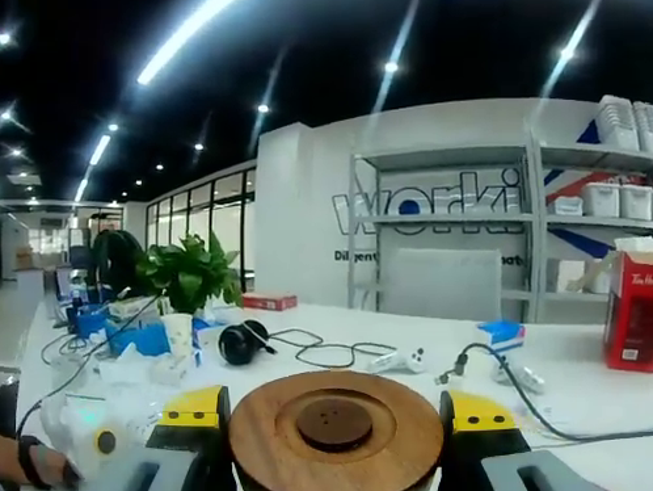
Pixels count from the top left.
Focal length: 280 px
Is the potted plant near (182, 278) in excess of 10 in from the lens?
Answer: yes
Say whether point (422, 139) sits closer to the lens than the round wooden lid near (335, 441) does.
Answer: no
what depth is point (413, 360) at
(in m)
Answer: Estimated at 0.512 m.
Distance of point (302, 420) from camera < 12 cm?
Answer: yes
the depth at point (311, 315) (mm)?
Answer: Approximately 1032 mm.
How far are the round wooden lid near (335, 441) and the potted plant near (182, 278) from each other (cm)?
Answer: 74.1 cm or so.
